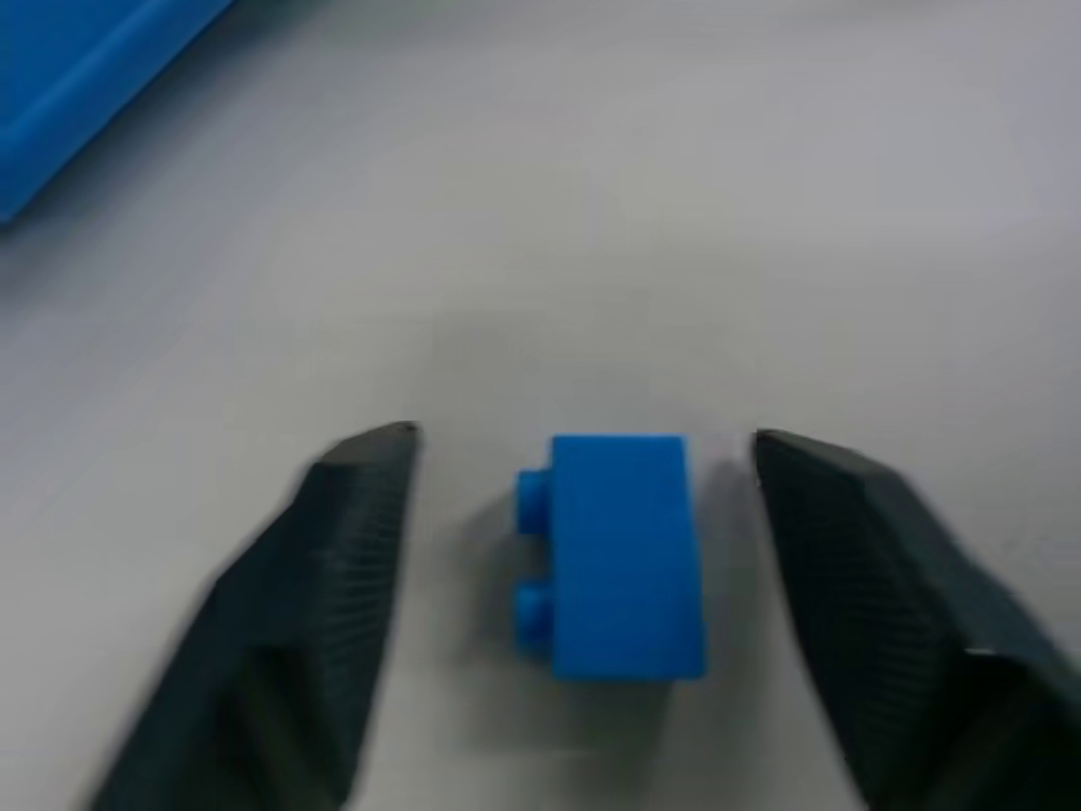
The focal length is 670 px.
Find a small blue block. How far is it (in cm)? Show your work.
Position in the image: (617, 612)
Edge pixels: (610, 436), (610, 678)
Span in pixels = 678 - 436 = 242 px
Physical span ≈ 3.1 cm
Depth = focal length × physical span / span in pixels = 670 × 3.1 / 242 = 8.6 cm
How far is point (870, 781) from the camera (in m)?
0.070
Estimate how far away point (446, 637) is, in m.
0.096
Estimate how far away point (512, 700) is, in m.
0.093
